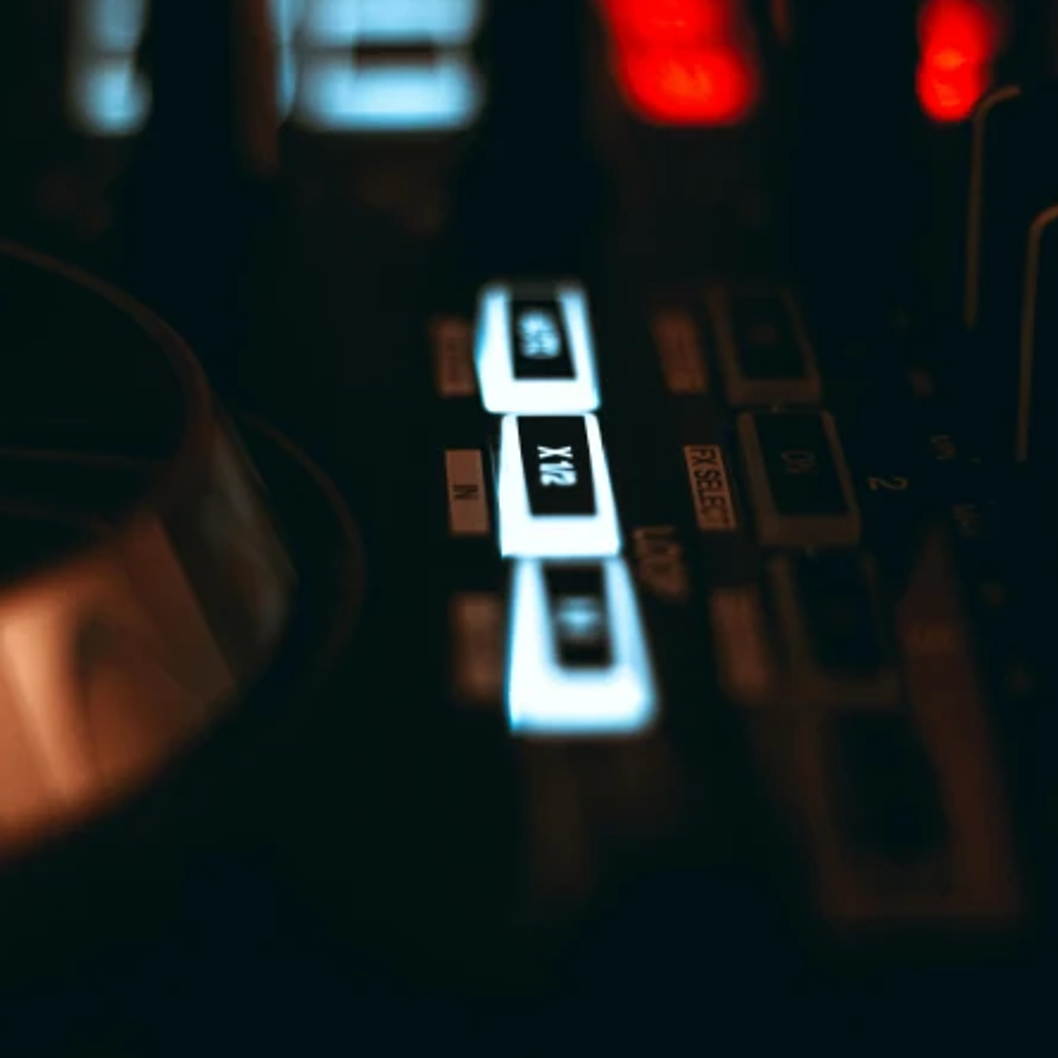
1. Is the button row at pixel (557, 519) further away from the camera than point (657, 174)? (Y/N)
N
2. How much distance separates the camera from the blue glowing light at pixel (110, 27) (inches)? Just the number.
10.4
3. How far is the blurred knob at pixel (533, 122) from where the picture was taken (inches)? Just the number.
9.3
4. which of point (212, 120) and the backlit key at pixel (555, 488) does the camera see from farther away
point (212, 120)
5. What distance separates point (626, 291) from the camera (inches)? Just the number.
9.0
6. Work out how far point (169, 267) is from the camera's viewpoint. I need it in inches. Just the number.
9.1
